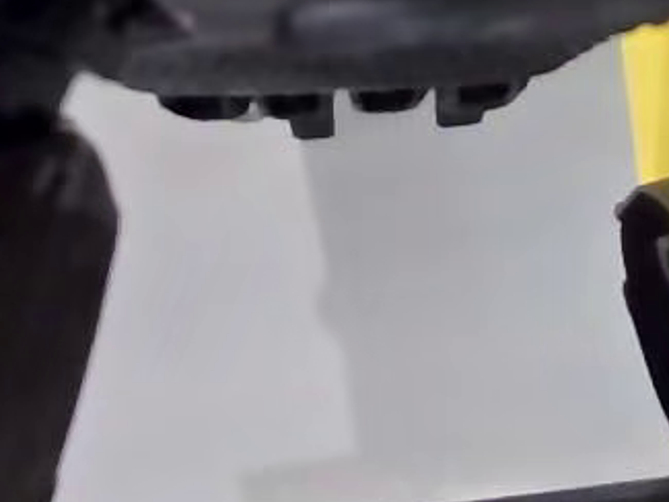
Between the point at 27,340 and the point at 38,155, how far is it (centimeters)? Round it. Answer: About 2 centimeters.
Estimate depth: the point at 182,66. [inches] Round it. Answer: 3 inches.
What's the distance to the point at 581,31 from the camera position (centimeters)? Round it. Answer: The camera is 6 centimeters from the point at 581,31.
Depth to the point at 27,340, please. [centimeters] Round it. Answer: The depth is 6 centimeters.
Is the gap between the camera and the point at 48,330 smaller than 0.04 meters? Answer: No.
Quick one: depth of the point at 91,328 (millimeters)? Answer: Roughly 75 millimeters.
